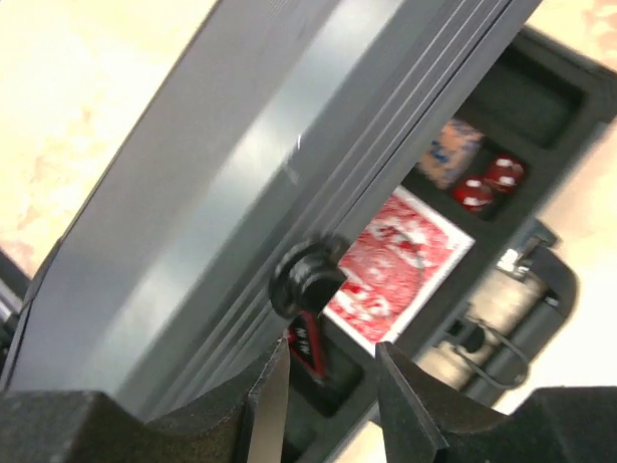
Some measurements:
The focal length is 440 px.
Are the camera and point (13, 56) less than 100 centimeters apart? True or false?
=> true
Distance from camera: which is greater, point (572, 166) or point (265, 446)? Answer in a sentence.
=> The more distant is point (572, 166).
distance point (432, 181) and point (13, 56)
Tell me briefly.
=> ~47.5 centimeters
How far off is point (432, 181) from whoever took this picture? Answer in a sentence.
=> Its depth is about 25.6 centimeters.
